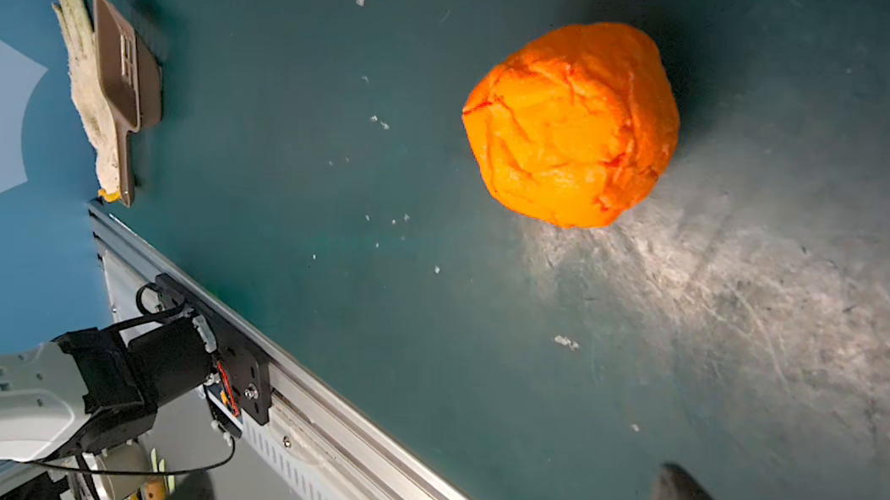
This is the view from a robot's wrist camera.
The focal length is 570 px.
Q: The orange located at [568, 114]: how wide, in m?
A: 0.06 m
